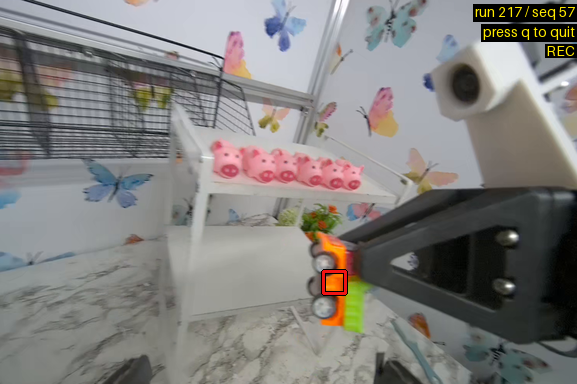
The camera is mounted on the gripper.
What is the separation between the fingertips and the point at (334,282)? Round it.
About 5 centimetres

